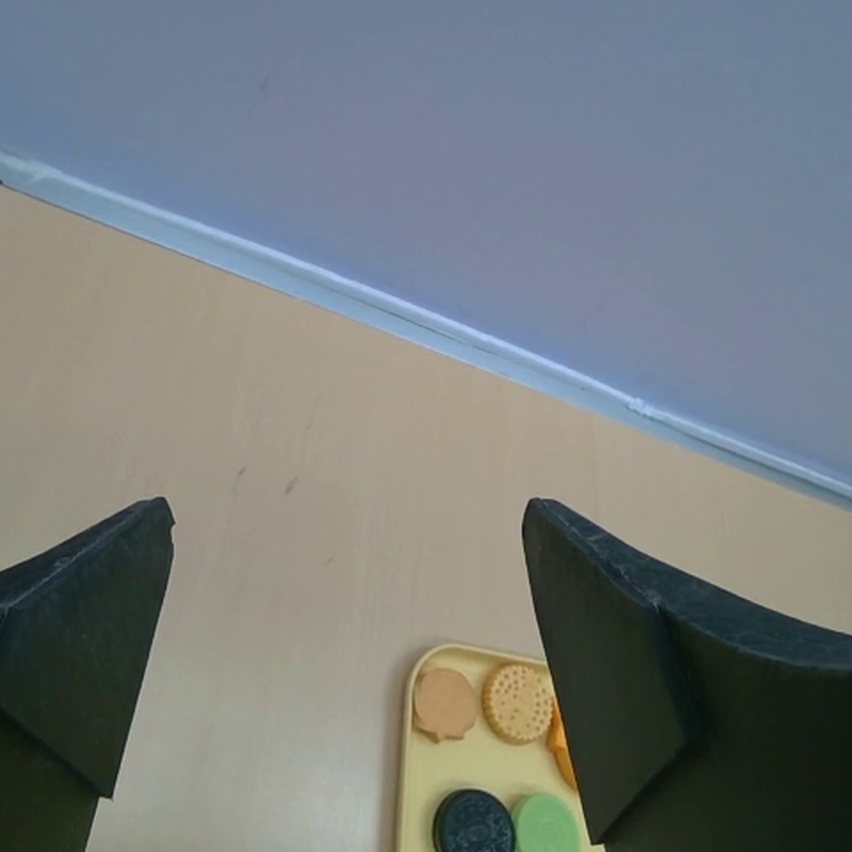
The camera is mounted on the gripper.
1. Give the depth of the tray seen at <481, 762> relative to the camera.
roughly 41.9 cm
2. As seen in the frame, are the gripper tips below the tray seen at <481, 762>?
no
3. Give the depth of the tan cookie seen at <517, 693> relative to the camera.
roughly 44.0 cm
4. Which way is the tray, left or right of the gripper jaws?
right
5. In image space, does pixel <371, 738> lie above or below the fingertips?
below
